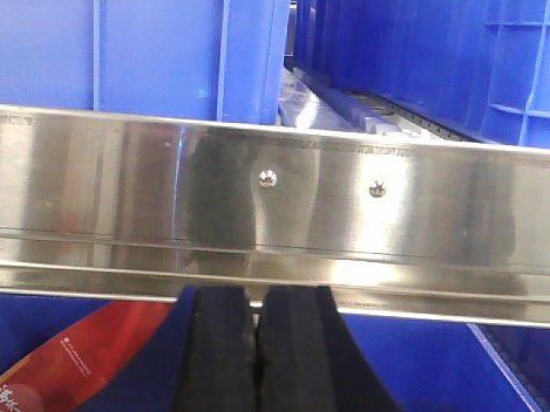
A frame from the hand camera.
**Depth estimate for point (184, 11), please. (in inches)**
11.6 in

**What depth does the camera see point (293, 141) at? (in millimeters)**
280 mm

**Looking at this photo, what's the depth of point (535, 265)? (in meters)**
0.315 m

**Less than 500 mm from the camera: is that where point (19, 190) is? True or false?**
true

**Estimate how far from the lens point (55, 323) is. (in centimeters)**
85.0 cm

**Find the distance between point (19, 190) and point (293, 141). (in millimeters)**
137 mm

